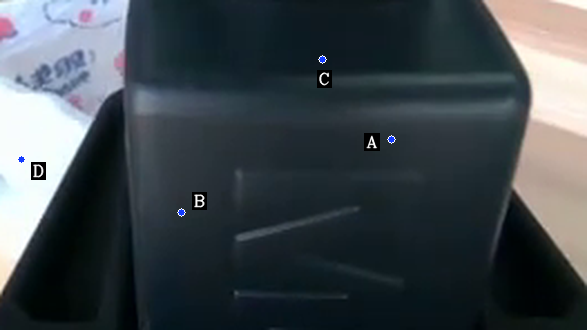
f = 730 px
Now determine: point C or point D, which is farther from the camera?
point D
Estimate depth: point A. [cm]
6.4
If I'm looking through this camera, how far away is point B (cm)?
6.7
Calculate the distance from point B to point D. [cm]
43.7
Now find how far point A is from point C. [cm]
0.9
